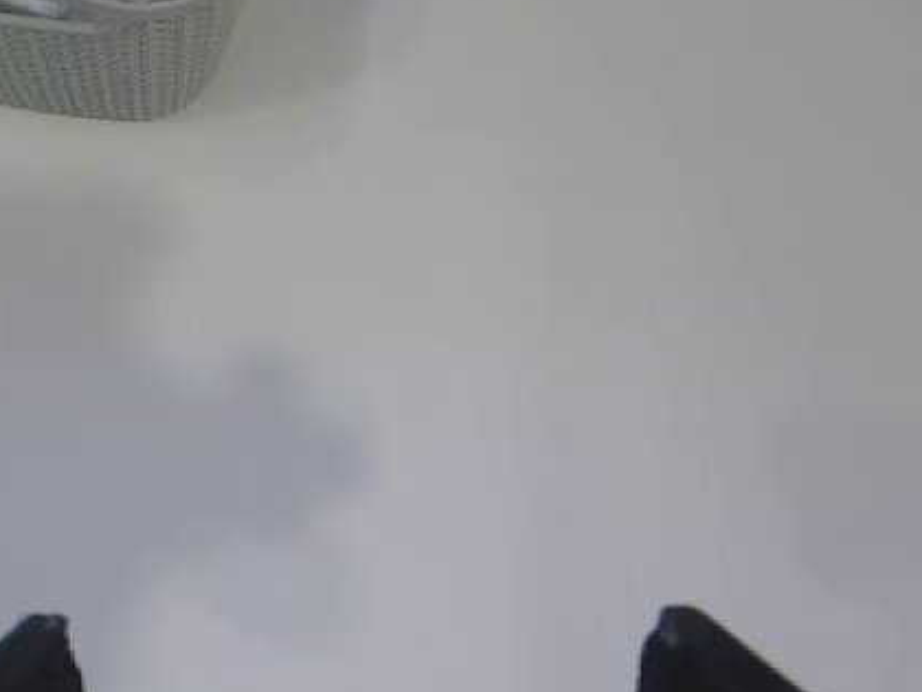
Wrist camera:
What 3D move, in the hand's own frame, puts the fingertips on the basket seen at (x=115, y=60)? Round it.
Left 3 inches, up 1 inch, forward 11 inches.
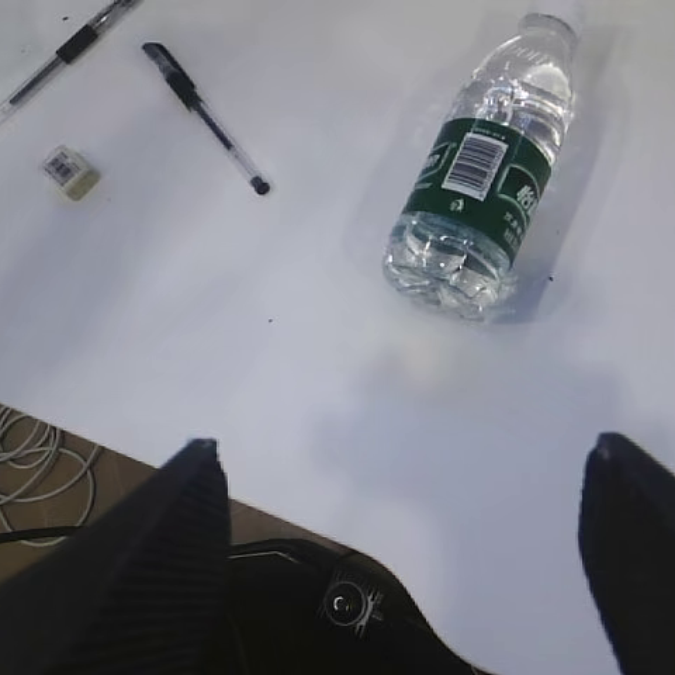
What 3D move, in the hand's own frame, puts the fingertips on the black-grip pen seen at (x=176, y=78)? Round it.
Left 5 inches, up 1 inch, forward 15 inches.
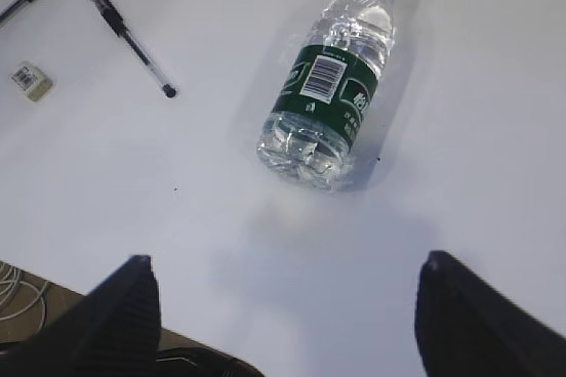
What 3D move, in the hand's own frame, puts the fingertips on the black-grip pen seen at (x=110, y=14)? Round it.
Left 6 inches, up 0 inches, forward 15 inches.
